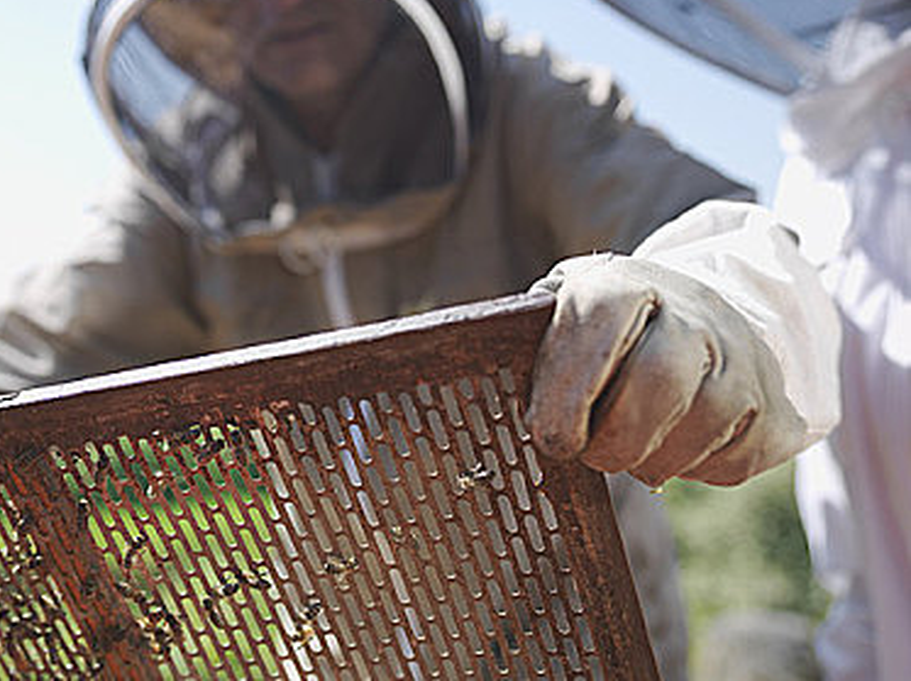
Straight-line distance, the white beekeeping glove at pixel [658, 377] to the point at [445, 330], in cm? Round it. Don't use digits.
ten centimetres
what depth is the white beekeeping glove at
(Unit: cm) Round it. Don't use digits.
seventy-two centimetres
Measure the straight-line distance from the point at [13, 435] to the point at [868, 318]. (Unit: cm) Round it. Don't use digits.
fifty-six centimetres
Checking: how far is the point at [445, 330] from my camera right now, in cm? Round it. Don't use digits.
seventy-one centimetres
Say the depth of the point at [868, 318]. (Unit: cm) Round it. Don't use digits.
one hundred one centimetres
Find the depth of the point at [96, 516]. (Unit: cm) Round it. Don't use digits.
seventy-seven centimetres
